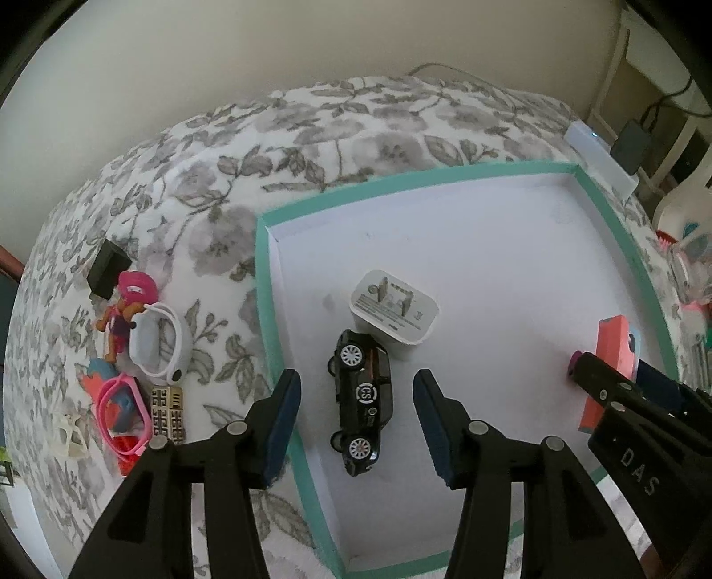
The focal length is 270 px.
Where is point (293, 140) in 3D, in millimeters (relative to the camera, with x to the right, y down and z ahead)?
(-64, -171, 240)

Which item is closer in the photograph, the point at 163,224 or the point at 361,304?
the point at 361,304

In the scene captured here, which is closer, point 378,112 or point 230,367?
point 230,367

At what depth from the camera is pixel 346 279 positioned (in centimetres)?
17.6

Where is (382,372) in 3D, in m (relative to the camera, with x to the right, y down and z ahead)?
(0.014, 0.032, 0.130)

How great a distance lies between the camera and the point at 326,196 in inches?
6.66

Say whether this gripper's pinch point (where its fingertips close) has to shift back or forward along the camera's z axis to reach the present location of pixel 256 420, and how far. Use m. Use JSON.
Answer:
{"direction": "back", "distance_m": 0.049}

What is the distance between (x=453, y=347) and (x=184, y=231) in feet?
0.77

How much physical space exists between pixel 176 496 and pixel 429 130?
0.32m

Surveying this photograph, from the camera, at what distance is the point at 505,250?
0.17 meters

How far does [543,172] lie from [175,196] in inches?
14.32

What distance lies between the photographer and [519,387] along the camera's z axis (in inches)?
5.55

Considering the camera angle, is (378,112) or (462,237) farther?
(378,112)

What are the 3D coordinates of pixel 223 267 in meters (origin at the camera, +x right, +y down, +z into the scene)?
(-0.102, -0.030, 0.194)

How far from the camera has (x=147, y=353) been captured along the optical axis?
0.515 feet

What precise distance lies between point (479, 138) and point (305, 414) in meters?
0.29

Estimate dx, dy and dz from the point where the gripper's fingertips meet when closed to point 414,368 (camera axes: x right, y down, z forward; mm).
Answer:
(35, 1, 22)

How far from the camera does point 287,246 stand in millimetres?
189

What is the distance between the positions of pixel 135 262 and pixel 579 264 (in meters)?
0.41

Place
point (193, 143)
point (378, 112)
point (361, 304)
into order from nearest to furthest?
point (361, 304)
point (378, 112)
point (193, 143)

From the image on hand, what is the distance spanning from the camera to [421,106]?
24.8 centimetres

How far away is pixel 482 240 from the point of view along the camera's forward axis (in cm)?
17.7

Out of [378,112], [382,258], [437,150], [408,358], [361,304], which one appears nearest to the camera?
[361,304]

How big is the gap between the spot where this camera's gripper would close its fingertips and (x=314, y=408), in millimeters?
39

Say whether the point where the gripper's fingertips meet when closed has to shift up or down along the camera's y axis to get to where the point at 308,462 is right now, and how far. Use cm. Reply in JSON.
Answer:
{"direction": "down", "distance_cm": 5.0}

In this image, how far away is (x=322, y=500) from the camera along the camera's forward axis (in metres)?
0.12

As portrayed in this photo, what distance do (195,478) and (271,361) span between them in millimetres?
78
